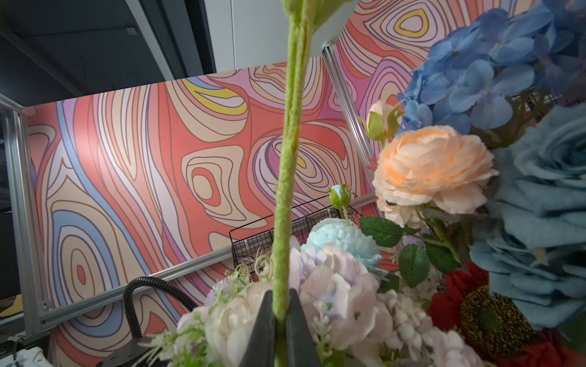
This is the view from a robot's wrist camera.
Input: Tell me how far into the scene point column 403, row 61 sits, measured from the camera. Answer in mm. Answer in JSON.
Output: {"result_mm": 571}
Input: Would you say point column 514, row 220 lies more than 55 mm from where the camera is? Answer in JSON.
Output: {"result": true}
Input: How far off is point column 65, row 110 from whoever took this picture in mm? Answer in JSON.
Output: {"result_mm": 611}
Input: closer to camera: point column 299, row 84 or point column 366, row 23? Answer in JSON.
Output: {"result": "point column 299, row 84"}
